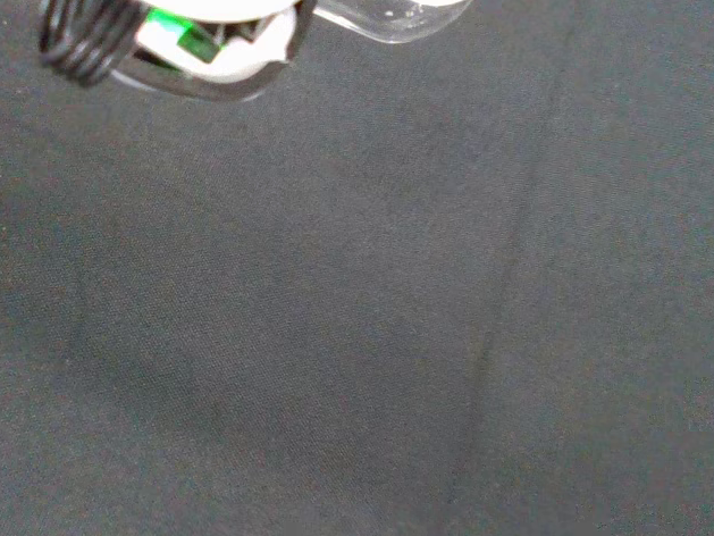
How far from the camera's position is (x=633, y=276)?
0.874 feet

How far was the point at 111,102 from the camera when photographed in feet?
0.705

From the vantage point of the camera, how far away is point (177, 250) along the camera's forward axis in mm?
209

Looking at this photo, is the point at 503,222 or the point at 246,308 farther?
the point at 503,222

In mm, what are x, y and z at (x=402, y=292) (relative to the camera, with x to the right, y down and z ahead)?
(15, 8, 231)

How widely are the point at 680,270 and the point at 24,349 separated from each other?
234 mm

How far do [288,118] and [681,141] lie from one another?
17.2 cm

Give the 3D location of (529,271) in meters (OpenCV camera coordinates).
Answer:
(0.062, 0.001, 0.251)

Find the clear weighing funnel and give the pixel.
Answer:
[389,13]

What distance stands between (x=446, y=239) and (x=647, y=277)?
0.281ft

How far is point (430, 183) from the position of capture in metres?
0.247

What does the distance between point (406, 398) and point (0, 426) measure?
11.5 centimetres

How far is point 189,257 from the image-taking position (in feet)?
0.687

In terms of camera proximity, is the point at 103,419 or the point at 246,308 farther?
the point at 246,308

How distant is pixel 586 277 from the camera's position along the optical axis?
0.848 ft

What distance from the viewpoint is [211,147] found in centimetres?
22.2

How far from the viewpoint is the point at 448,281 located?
238 millimetres

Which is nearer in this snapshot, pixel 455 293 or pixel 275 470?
pixel 275 470
